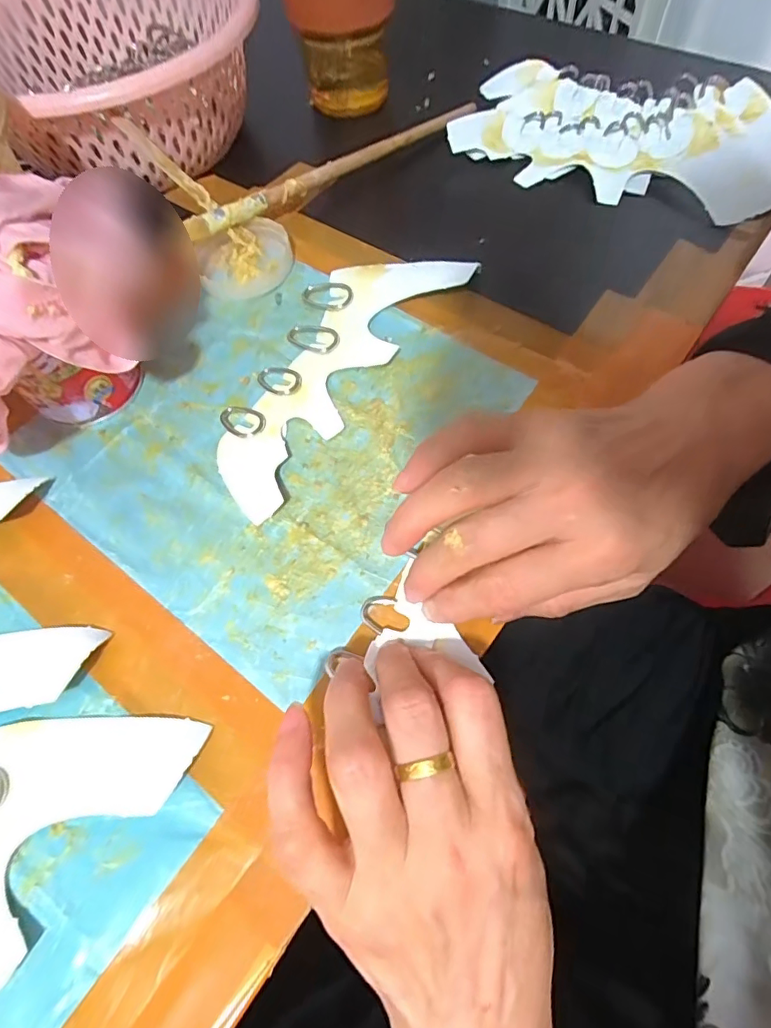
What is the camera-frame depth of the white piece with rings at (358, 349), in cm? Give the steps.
Edges: (471, 263), (254, 525)
Physical size across the view: about 20.4 cm
Size in pixels = sqrt((471 - 254)^2 + (525 - 263)^2) = 340 px
Focal length: about 510 px
Depth = focal length * physical size / size in pixels = 510 * 20.4 / 340 = 30.6 cm
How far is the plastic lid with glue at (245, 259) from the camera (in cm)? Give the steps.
Edges: (201, 284), (291, 244)
Physical size across the view: about 6.6 cm
Size in pixels = sqrt((291 - 201)^2 + (284 - 244)^2) = 98 px
Depth = focal length * physical size / size in pixels = 510 * 6.6 / 98 = 34.3 cm
